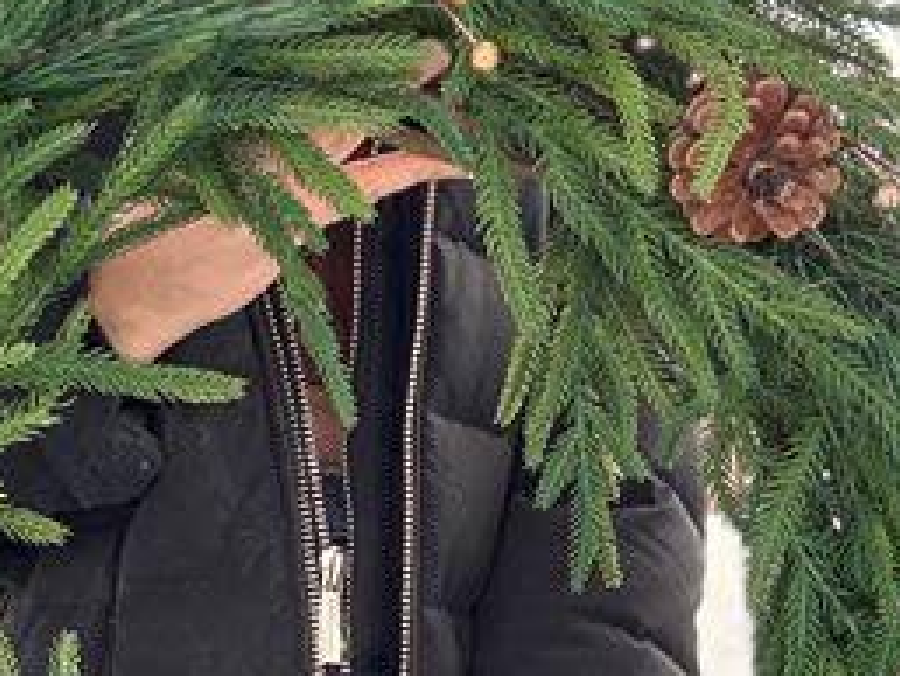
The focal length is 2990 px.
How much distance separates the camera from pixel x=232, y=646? 1.20 m.
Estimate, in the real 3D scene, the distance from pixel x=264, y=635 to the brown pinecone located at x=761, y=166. 0.27 m.
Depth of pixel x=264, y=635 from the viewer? 1.20 m.
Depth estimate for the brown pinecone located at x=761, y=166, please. 1.08 m.
